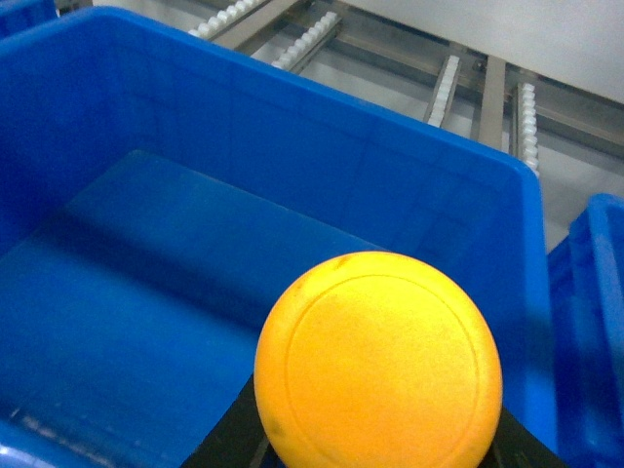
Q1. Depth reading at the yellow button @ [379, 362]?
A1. 63 mm

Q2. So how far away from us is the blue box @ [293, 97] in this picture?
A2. 343 mm

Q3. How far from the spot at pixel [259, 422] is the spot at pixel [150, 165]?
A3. 446 mm

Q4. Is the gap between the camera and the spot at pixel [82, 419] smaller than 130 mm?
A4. no

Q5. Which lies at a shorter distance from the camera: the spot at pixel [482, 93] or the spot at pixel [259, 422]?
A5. the spot at pixel [259, 422]

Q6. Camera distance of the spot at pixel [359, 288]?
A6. 67 mm

